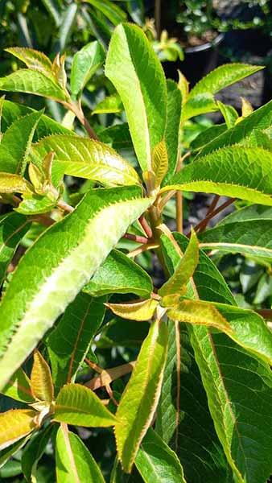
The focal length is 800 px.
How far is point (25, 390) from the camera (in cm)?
55.3
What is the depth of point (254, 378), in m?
0.553
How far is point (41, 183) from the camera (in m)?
0.525
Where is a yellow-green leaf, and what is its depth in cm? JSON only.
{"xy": [84, 160], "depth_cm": 52.3}
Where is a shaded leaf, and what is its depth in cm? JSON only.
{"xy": [141, 394], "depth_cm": 49.2}
